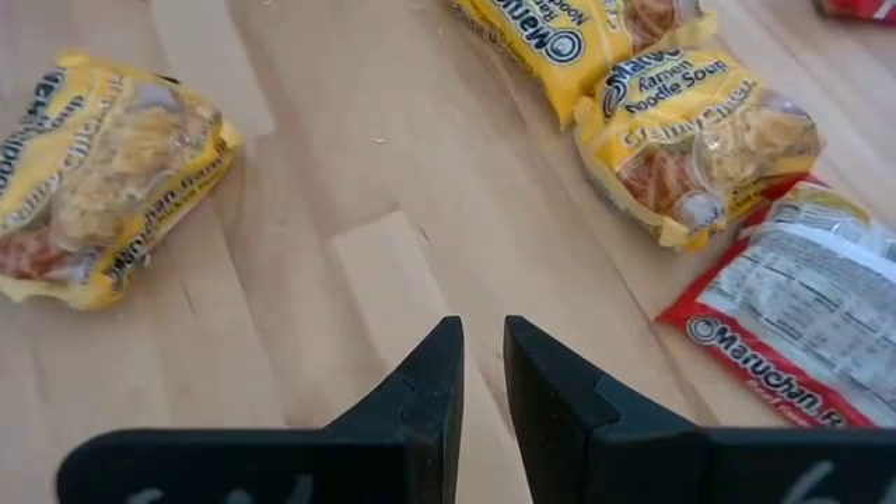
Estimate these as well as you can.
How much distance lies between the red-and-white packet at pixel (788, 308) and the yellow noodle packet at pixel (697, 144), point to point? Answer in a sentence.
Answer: The red-and-white packet at pixel (788, 308) and the yellow noodle packet at pixel (697, 144) sit about 8.9 cm from each other.
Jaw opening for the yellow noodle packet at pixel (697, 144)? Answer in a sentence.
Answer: The yellow noodle packet at pixel (697, 144) is roughly 11.0 cm across.
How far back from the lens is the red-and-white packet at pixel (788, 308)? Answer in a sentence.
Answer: The red-and-white packet at pixel (788, 308) appears at a camera distance of 21.0 cm.
